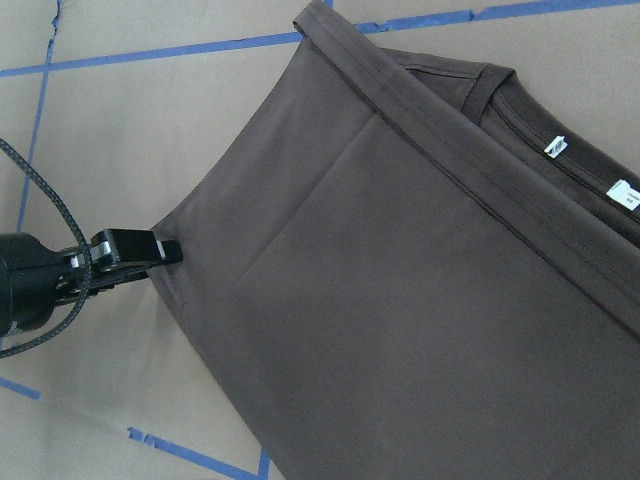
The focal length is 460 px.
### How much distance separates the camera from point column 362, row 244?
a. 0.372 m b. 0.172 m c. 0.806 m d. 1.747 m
a. 0.372 m

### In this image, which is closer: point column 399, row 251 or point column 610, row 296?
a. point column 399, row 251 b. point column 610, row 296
b. point column 610, row 296

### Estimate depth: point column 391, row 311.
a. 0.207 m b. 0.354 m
b. 0.354 m

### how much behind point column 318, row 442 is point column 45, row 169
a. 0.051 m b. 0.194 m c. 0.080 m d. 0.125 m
b. 0.194 m

